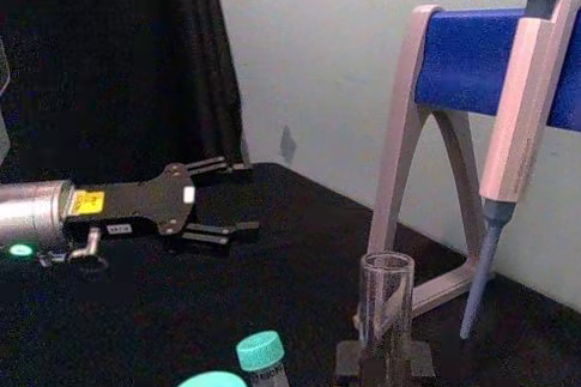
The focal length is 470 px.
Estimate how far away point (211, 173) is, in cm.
42.7
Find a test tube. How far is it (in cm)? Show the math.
Pixel: (386, 271)
Edge pixels: (360, 351), (407, 352)
Size in the image = √((407 − 360)² + (352 − 351)²) = 47 px
Actual size ≈ 1.4 cm
Distance from the camera = focal length × actual size / size in the image = 470 × 1.4 / 47 = 14.0 cm
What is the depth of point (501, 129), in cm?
26.5
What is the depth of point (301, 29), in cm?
71.1
